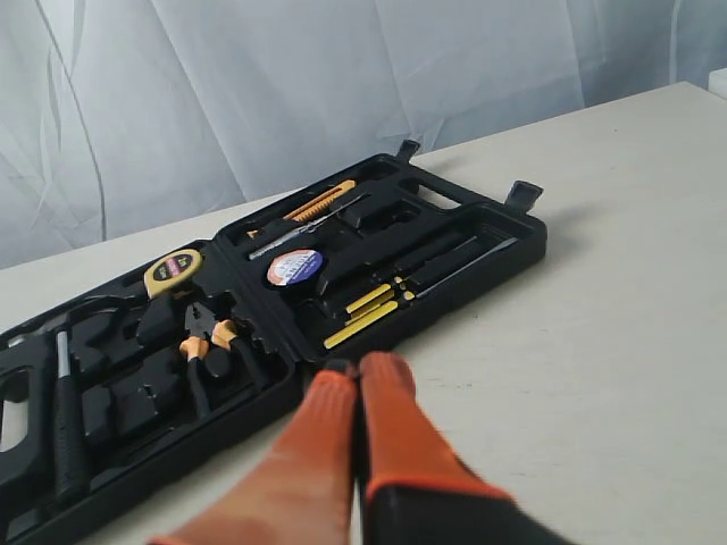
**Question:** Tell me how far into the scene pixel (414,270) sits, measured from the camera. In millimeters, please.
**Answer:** Around 430 millimeters.

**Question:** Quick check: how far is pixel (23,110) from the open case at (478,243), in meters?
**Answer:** Around 0.649 meters.

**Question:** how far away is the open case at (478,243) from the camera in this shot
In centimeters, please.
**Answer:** Around 45.0 centimeters.

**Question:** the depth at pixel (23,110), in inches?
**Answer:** Around 29.6 inches.

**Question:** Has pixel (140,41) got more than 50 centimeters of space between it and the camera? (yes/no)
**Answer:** Yes.

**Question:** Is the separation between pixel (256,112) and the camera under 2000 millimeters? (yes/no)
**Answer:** Yes.

